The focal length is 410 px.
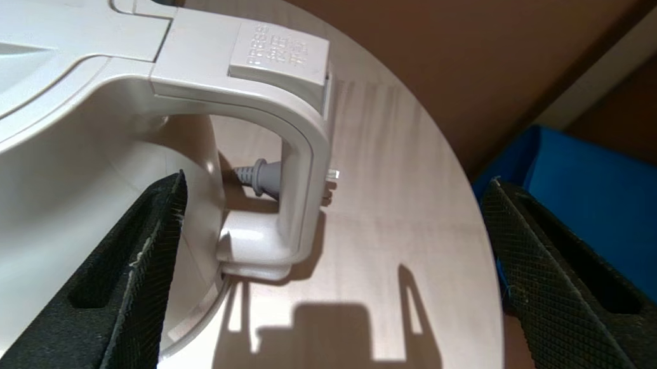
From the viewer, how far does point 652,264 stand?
20.28 inches

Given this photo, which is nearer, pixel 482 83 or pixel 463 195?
pixel 463 195

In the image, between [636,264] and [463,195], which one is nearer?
[463,195]

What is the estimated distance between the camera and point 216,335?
21.6 centimetres

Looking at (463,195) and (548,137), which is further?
(548,137)

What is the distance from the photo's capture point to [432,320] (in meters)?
0.241

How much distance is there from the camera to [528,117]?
596 millimetres

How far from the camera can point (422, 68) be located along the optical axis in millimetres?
516

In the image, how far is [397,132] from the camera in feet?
1.009

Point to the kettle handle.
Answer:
[299,161]

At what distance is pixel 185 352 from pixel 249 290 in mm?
46

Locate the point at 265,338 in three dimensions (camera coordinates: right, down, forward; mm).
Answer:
(-35, 84, 218)

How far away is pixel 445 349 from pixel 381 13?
1.139ft

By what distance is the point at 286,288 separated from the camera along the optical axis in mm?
234

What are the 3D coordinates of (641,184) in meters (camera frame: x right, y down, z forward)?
(0.381, 0.001, 0.515)

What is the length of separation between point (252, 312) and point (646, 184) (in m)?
0.525

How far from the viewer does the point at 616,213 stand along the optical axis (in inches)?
20.03

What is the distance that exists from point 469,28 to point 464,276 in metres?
0.308
